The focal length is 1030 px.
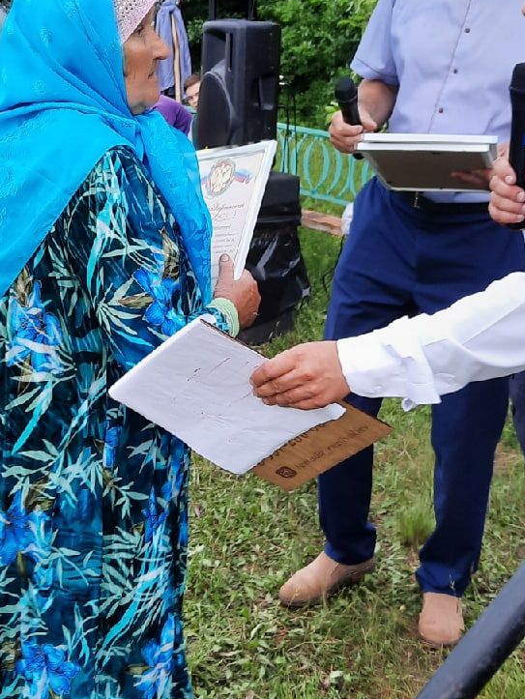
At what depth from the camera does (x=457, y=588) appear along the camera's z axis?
10.6 feet

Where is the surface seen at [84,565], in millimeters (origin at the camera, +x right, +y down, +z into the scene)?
(-325, 390, 1890)

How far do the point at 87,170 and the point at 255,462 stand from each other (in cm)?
63

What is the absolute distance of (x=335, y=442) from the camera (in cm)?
195

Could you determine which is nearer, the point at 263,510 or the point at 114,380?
the point at 114,380

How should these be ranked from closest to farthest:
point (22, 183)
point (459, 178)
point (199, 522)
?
point (22, 183) → point (459, 178) → point (199, 522)

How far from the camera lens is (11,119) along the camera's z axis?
177cm

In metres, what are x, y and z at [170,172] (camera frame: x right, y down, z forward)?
(-0.17, -0.33, 1.86)

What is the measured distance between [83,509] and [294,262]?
13.4ft

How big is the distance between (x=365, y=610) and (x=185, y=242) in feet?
5.89

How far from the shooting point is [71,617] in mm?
1911

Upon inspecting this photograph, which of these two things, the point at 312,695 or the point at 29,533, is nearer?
the point at 29,533

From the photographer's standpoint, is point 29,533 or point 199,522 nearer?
point 29,533

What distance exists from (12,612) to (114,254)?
72 centimetres

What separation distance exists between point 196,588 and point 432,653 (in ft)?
2.59

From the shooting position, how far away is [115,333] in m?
1.72

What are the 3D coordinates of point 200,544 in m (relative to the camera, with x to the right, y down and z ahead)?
(-0.22, 0.69, 3.72)

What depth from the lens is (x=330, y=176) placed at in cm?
835

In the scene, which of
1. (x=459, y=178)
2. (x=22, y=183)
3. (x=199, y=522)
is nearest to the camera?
(x=22, y=183)

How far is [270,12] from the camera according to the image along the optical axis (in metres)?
16.1

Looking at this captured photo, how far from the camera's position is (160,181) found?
1.85m

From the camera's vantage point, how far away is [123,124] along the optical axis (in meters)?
1.80

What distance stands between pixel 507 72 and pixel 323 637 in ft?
5.70
